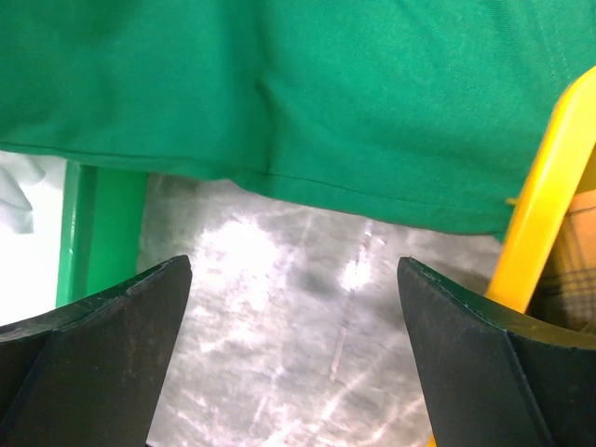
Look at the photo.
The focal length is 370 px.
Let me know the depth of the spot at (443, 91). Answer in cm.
17cm, roughly.

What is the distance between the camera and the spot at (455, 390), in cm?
Its depth is about 9cm.

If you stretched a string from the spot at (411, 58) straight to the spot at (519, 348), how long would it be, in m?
Roughly 0.15m.

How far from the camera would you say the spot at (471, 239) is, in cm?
Roughly 18cm from the viewpoint.

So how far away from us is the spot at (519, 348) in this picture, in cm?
Depth: 7cm.

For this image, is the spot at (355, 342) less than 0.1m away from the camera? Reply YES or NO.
NO

